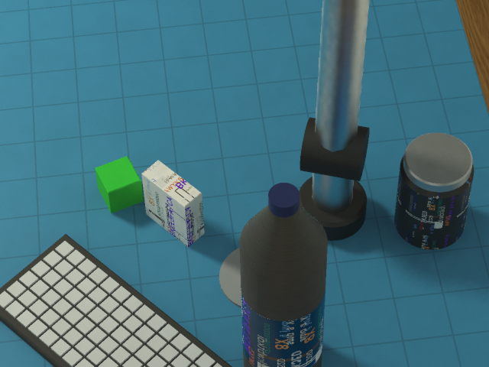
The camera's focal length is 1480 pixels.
The camera's distance to the box at (173, 203) comes out to 1.7 metres.
The camera sees the bottle at (283, 284) at a depth of 1.5 metres.
Measured in 3D, the distance from the surface at (436, 209) to the bottle at (283, 284) is 0.3 metres.
The distance from the camera to the jar at (433, 190) is 1.7 metres.
Comparing the surface at (189, 5) and the surface at (157, 366), the smaller distance from the camera belongs to the surface at (157, 366).
The actual distance between the jar at (433, 190) and the cube at (119, 184) is close to 0.4 metres.
